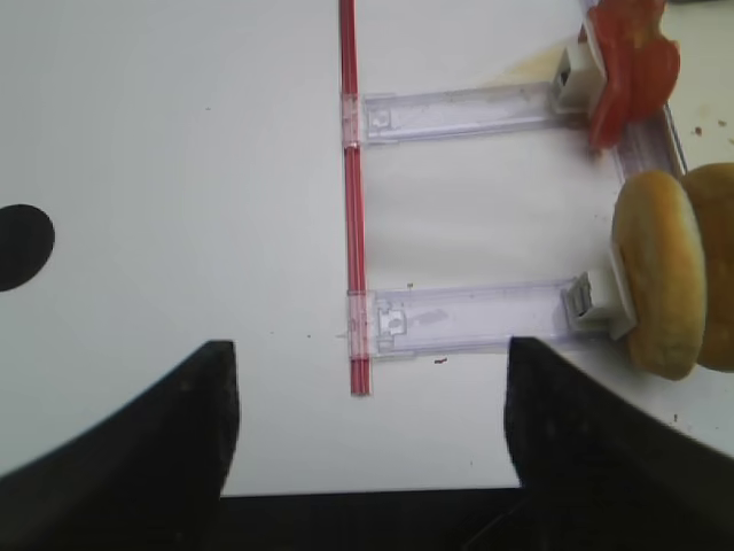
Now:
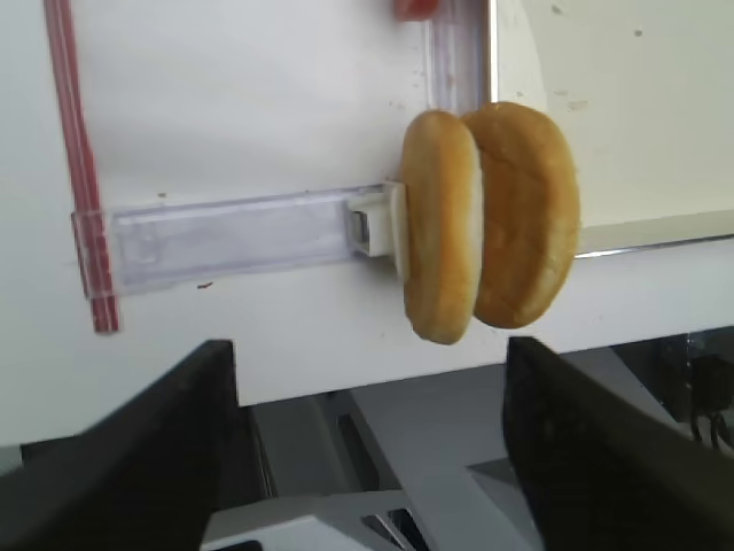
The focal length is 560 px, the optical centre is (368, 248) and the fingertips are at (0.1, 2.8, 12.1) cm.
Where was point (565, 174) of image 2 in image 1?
out of view
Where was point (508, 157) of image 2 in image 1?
[713, 197]
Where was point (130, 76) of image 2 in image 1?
[396, 201]
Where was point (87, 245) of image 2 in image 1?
[353, 316]
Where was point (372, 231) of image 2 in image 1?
[593, 286]
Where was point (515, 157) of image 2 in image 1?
[722, 195]
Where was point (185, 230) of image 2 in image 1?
[426, 310]
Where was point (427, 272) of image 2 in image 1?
[652, 291]
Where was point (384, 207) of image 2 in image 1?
[602, 265]
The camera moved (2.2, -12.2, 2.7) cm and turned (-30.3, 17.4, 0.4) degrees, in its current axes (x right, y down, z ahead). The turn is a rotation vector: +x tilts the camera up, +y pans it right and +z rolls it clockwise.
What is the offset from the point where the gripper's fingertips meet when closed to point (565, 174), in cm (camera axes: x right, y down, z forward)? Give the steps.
Match in image 1: out of view, so can't triangulate
Estimated depth ≈ 19.2 cm
Right of the camera = (x - centre x) × depth / focal length = (565 - 368) × 19.2 / 560 = 6.8 cm
Down from the camera = (y - centre y) × depth / focal length = (174 - 248) × 19.2 / 560 = -2.5 cm
Offset = (right, down, depth) - fingertips = (6.8, -2.5, 19.2) - (0.1, 2.8, 12.1) = (6.7, -5.3, 7.1) cm
Between the fingers? no
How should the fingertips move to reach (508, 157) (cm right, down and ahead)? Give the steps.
Match in image 1: (713, 197)
Lens distortion: small
Corrected for the turn = (713, 197) rotated by (30.3, -17.4, -0.4) degrees = (550, -122)
Disparity in y = -122 - 157 = -279 px
Pixels from centre = -122 - 248 = -370 px
Depth = (focal length × move down - pixels from centre × move ahead) / disparity = (560 × (-12.2) - (-370) × 2.7) / (-279) = (-6832 - (-999)) / (-279) = -5833 / (-279) = 20.9 cm
Right of the camera = (x - centre x) × depth / focal length = (508 - 368) × 20.9 / 560 = 5.2 cm
Down from the camera = (y - centre y) × depth / focal length = (157 - 248) × 20.9 / 560 = -3.4 cm
Offset = (right, down, depth) - fingertips = (5.2, -3.4, 20.9) - (0.1, 2.8, 12.1) = (5.1, -6.2, 8.8) cm
Between the fingers? no
